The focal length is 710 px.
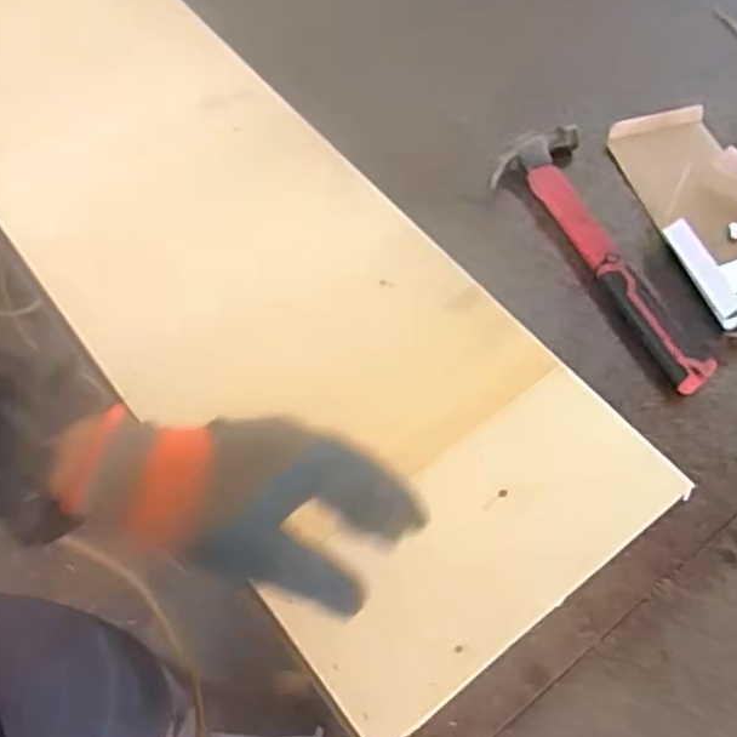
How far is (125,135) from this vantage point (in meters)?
0.823

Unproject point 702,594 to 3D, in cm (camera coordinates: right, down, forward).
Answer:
(27.3, 18.5, 56.6)

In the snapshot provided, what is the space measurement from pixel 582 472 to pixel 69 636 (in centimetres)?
45.0

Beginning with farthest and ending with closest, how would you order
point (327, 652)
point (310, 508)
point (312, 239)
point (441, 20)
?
1. point (441, 20)
2. point (312, 239)
3. point (327, 652)
4. point (310, 508)

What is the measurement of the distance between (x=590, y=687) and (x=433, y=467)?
0.212 metres

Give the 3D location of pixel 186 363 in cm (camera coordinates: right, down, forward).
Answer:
(-18.2, -0.4, 70.6)

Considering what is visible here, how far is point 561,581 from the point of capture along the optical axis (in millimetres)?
546

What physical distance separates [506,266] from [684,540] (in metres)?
0.307

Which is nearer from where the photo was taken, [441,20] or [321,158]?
[321,158]

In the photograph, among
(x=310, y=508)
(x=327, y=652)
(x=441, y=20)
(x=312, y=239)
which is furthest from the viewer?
(x=441, y=20)

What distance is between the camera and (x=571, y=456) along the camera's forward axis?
1.924 feet

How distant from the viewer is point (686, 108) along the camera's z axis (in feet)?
2.646

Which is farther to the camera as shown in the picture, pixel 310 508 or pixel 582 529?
pixel 582 529

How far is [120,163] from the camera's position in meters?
0.812

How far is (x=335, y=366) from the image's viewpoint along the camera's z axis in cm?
67.6

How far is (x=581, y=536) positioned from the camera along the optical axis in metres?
0.557

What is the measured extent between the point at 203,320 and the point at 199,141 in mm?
214

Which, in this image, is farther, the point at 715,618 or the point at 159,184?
the point at 159,184

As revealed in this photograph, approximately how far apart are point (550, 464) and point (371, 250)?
27.4cm

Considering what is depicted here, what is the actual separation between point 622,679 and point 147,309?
563 millimetres

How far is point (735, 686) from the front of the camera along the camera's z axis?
0.530 metres

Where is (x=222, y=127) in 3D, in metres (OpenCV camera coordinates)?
(-0.161, -0.263, 0.800)

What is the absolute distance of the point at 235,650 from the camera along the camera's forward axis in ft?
3.829
